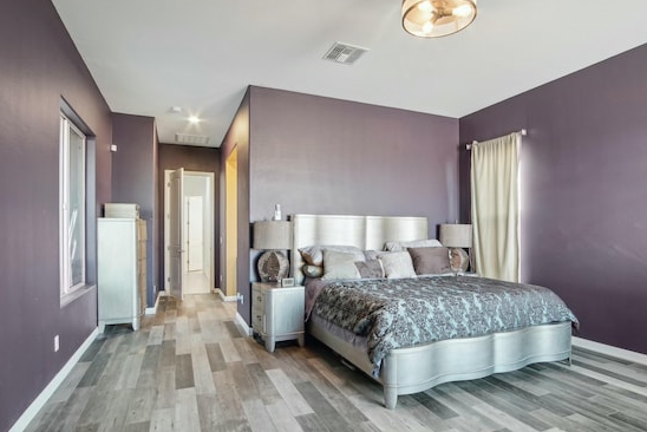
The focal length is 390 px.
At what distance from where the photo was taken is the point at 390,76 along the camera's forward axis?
13.7 feet

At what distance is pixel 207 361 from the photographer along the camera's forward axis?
3.63 meters

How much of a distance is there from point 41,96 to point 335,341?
2.89m

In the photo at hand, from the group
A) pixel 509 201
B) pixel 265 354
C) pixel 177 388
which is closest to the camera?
pixel 177 388

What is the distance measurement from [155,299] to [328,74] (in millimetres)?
4265

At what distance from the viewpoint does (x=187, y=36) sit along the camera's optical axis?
335 cm

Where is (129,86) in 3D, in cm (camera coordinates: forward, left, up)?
(457, 219, 147)

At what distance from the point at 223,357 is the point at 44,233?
1.82m

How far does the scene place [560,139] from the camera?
4.16 m

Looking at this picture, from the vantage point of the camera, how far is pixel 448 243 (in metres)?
5.04

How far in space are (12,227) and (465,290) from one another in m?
3.15

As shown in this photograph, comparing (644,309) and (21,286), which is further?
(644,309)

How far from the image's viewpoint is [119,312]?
15.6 ft

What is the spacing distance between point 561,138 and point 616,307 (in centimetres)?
181

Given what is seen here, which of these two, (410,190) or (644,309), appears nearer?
(644,309)

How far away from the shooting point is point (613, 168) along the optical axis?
3651mm

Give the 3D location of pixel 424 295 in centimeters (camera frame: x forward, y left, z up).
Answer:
(305, -80, -63)

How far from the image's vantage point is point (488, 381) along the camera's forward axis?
3.07m

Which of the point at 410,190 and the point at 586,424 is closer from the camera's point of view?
the point at 586,424

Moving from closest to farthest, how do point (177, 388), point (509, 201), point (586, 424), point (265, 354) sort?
1. point (586, 424)
2. point (177, 388)
3. point (265, 354)
4. point (509, 201)

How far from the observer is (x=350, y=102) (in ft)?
16.4

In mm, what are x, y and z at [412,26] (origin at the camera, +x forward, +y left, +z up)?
(2663, -615, 1299)

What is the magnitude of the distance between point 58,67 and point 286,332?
9.77 feet
